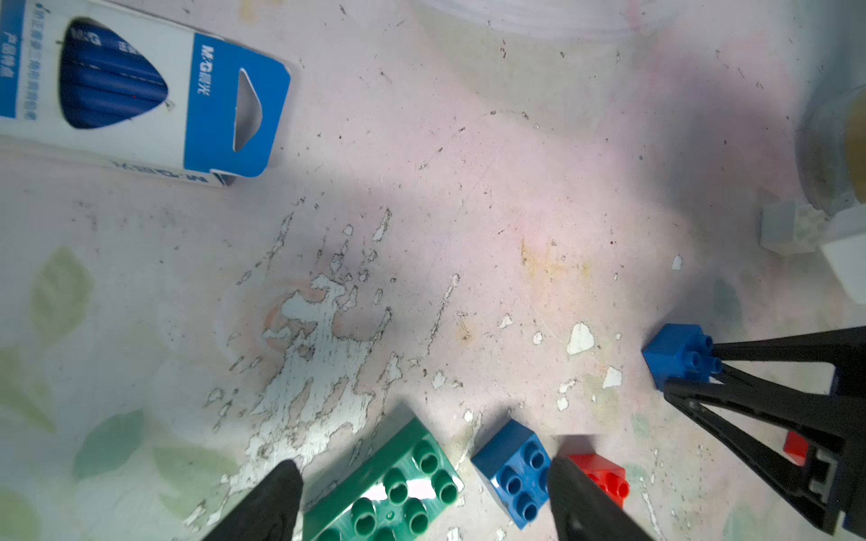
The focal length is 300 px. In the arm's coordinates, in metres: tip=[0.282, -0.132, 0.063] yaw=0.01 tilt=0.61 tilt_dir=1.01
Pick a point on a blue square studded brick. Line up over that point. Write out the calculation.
Blue square studded brick: at (512, 463)
Spot straight below the gripper: (385, 408)
Error right in the picture: about 0.057 m
Error up in the picture: about -0.026 m
Picture right, in the arm's axes = (cos(yaw), sin(yaw)) = (cos(0.01), sin(0.01)) = (1.000, 0.010)
Picture up, in the arm's axes = (-sin(yaw), cos(yaw)) = (-0.010, 1.000)
Move = error right * picture right + error up * picture up = 0.057 * (1.000, 0.010) + (-0.026) * (-0.010, 1.000) = (0.057, -0.025) m
New position = tip + move = (0.282, -0.132) + (0.057, -0.025) = (0.339, -0.157) m
Length of the move = sqrt(0.057^2 + (-0.025)^2) = 0.062 m
Lined up already (within 0.02 m)? 0.062 >= 0.02, so no
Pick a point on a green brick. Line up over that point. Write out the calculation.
Green brick: at (401, 489)
Spot straight below the gripper: (385, 408)
Error right in the picture: about 0.003 m
Error up in the picture: about -0.027 m
Picture right, in the arm's axes = (cos(yaw), sin(yaw)) = (cos(0.01), sin(0.01)) = (1.000, 0.010)
Picture up, in the arm's axes = (-sin(yaw), cos(yaw)) = (-0.010, 1.000)
Move = error right * picture right + error up * picture up = 0.003 * (1.000, 0.010) + (-0.027) * (-0.010, 1.000) = (0.003, -0.027) m
New position = tip + move = (0.282, -0.132) + (0.003, -0.027) = (0.285, -0.159) m
Length of the move = sqrt(0.003^2 + (-0.027)^2) = 0.027 m
Lined up already (within 0.02 m)? 0.027 >= 0.02, so no
